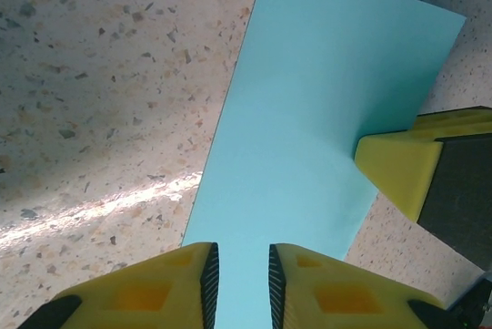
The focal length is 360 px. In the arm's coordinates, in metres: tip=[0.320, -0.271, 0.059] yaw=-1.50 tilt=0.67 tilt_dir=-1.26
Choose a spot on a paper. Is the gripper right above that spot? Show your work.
Paper: pixel (330, 93)
Where the gripper would land: (164, 189)
Gap right in the picture ≈ 0.082 m
Gap up in the picture ≈ 0.025 m
Picture right, in the arm's axes = (cos(yaw), sin(yaw)) = (cos(-1.50), sin(-1.50)) = (0.071, -0.997)
Picture up, in the arm's axes = (-sin(yaw), cos(yaw)) = (0.997, 0.071)
Move = gap right · picture right + gap up · picture up = 0.082 · (0.071, -0.997) + 0.025 · (0.997, 0.071) = (0.031, -0.080) m
New position = tip + move = (0.320, -0.271) + (0.031, -0.080) = (0.351, -0.351) m
Length of the move = √(0.031² + (-0.080)²) = 0.086 m
Lined up (within 0.02 m)? 0.086 ≥ 0.02, so no
